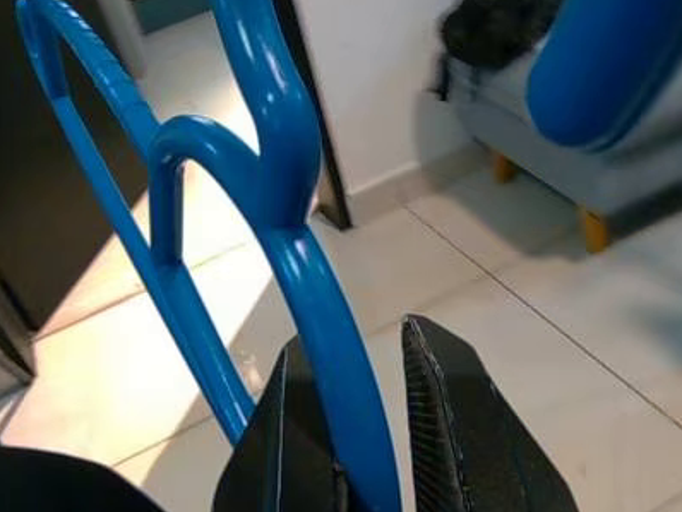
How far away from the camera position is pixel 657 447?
0.914 metres

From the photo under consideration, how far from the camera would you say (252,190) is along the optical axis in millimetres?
79

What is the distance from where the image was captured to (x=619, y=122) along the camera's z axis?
0.238 ft

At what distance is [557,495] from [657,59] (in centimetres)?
4.5

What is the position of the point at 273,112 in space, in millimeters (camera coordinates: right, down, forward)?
(-8, -16, 75)

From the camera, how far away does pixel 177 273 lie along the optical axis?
144 mm

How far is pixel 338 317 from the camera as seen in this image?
78 millimetres

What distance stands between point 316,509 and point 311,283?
0.024 metres

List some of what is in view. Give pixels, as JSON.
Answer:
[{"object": "blue hanger", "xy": [276, 184]}]

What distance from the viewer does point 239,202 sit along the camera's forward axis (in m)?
0.083

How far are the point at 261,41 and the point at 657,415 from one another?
0.997 metres

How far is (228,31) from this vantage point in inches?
3.08

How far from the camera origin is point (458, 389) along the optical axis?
0.274 ft

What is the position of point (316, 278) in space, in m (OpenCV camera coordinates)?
(-0.003, 0.002, 0.080)
